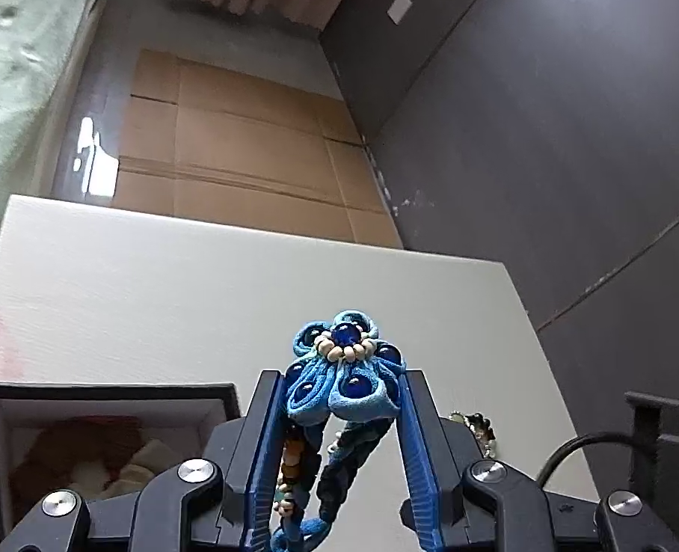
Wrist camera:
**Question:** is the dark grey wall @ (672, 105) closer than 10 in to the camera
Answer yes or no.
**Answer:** No

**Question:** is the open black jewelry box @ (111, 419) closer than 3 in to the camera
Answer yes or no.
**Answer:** No

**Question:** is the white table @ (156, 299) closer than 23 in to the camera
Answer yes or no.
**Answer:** Yes

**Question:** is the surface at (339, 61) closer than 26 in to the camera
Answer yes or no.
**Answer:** No

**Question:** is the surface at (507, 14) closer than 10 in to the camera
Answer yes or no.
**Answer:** No

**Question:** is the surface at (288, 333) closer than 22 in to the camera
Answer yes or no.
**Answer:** Yes

